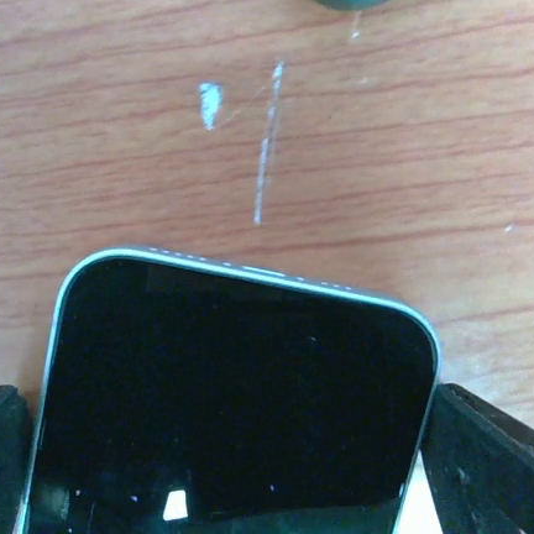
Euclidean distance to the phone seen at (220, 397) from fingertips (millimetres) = 6
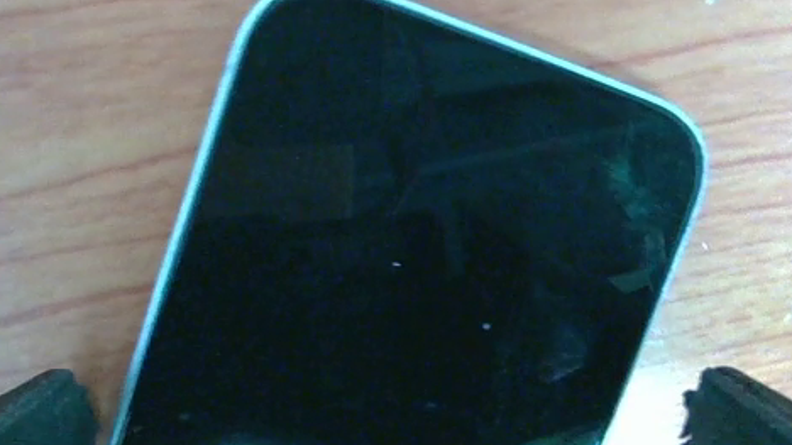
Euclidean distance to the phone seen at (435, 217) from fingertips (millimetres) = 29
